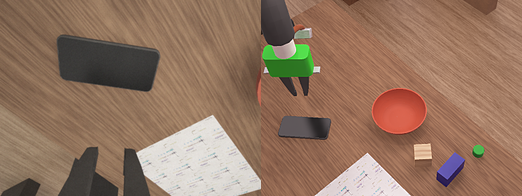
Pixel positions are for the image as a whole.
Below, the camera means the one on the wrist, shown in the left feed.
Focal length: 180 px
how much further is pixel (259, 184) than pixel (170, 58) from the cam 0.176 m
how much further is pixel (111, 191) than pixel (252, 132) from the cam 1.276 m
how much further is pixel (154, 93) than pixel (163, 27) from the cam 0.060 m
